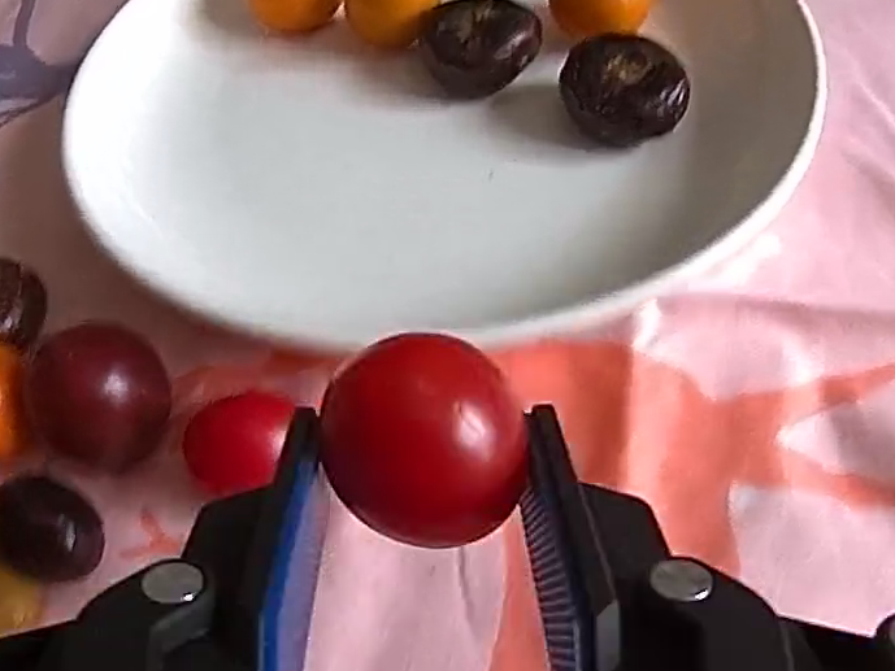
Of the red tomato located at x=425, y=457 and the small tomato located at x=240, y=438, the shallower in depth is the red tomato.
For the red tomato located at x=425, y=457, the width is 2.9 centimeters.
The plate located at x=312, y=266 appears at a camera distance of 23.0 centimeters.
